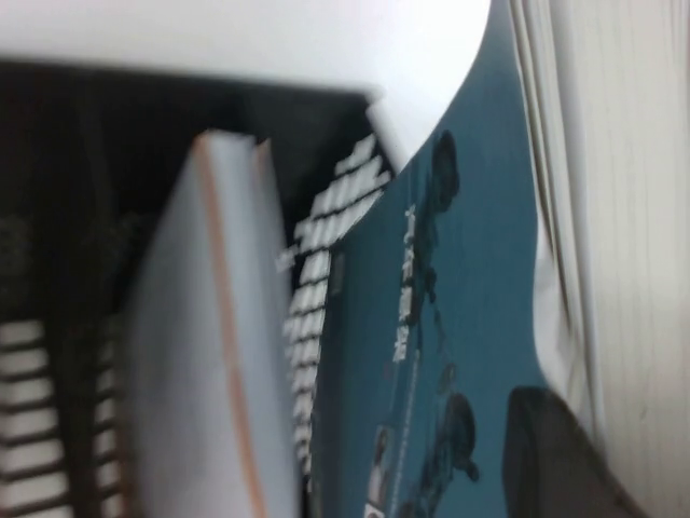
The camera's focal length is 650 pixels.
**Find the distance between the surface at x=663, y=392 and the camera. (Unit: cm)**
9.0 cm

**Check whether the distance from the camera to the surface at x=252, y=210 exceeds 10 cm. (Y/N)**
Y

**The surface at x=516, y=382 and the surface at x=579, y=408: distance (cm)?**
1.2 cm

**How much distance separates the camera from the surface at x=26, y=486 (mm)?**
450 mm

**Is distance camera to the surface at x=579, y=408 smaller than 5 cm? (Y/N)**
N

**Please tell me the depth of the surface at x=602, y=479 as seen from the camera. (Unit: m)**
0.079 m

